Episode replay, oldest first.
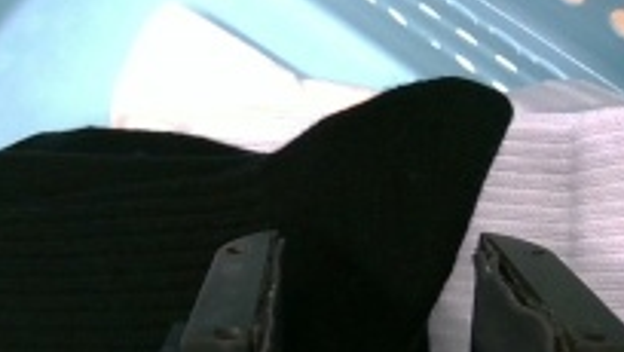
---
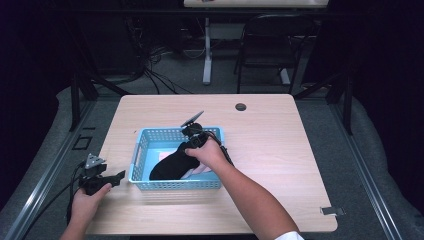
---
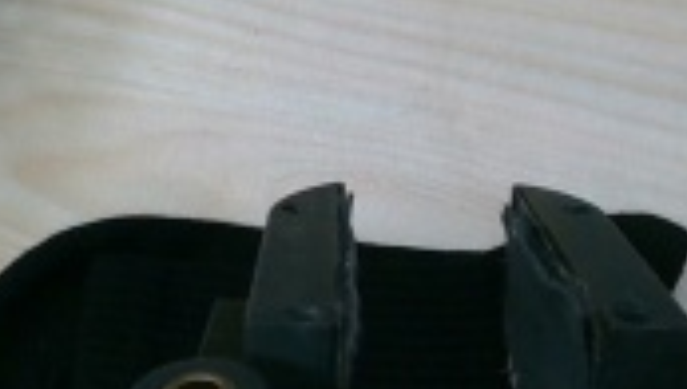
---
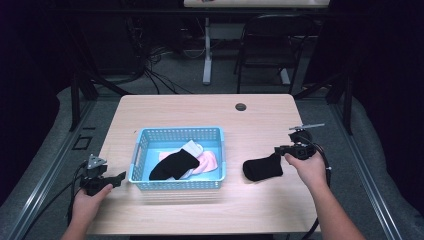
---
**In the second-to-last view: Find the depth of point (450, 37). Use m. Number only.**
0.227

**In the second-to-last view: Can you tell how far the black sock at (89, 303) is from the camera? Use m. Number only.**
0.206

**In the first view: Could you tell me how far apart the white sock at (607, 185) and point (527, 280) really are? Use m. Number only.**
0.049

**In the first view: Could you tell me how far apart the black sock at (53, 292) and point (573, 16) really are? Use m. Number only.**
0.125

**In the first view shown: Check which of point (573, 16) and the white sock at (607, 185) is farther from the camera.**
point (573, 16)

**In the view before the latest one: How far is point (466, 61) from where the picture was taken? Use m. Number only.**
0.224

